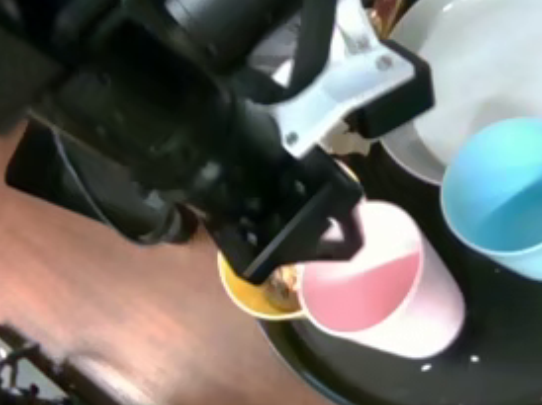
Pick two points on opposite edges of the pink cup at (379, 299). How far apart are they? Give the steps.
Real size ≈ 6.8 cm
Edge pixels: (344, 338), (431, 246)
Apparent size = sqrt((431 - 344)^2 + (338 - 246)^2) = 127 px
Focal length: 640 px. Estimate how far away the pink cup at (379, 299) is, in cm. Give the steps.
Depth = focal length * real size / apparent size = 640 * 6.8 / 127 = 34.3 cm
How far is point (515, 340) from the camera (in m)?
0.386
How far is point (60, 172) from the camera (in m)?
0.706
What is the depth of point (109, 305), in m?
0.586
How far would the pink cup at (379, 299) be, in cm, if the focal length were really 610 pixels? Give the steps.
Depth = focal length * real size / apparent size = 610 * 6.8 / 127 = 32.7 cm
